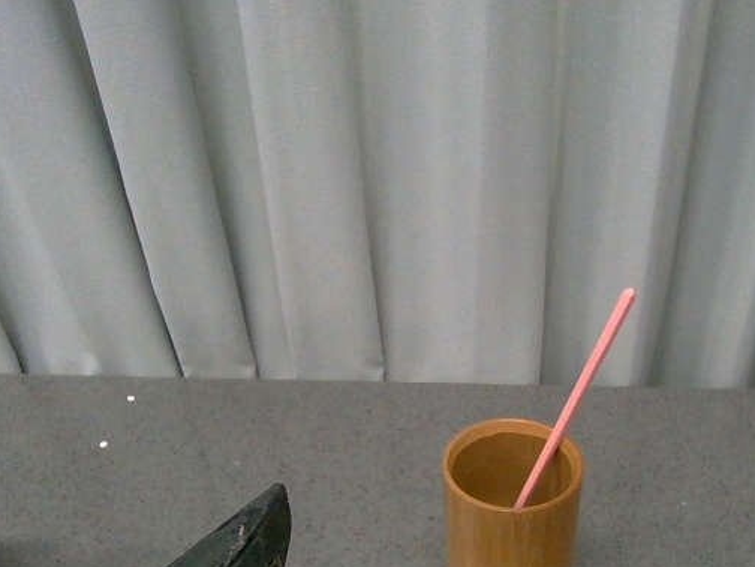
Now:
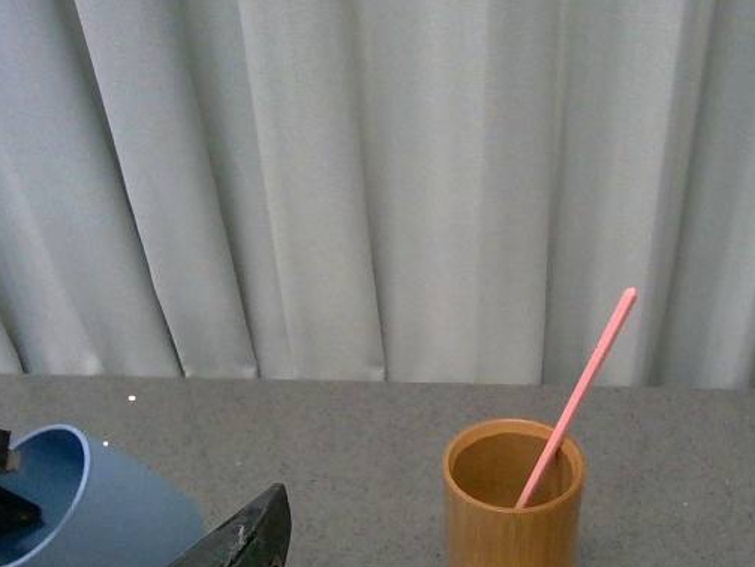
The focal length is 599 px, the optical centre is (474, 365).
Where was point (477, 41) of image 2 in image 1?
[475, 42]
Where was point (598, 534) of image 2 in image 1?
[597, 534]
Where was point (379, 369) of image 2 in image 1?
[378, 369]
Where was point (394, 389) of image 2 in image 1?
[393, 389]
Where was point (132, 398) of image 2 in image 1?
[131, 398]
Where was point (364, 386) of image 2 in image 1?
[363, 386]
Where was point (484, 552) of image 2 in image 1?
[483, 552]
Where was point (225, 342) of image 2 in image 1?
[224, 343]
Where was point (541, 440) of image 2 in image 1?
[540, 439]
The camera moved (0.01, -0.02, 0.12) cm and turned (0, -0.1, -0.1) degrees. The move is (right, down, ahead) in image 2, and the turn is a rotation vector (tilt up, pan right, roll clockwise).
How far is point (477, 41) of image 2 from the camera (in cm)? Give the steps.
Match in image 1: (475, 42)
Lens distortion: small
With the camera's turn undone = (475, 42) rotated by (0, 0.1, 0.1) degrees = (477, 42)
Shift in y = 42 − 41 = 1 px, too small to triangulate
Depth ≈ 48.3 cm
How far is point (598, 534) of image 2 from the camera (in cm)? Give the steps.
Match in image 1: (597, 534)
Lens distortion: small
With the camera's turn undone = (597, 534) rotated by (0, 0.1, 0.1) degrees = (598, 534)
Shift in x = 598 − 598 = 0 px, too small to triangulate
Depth ≈ 46.4 cm
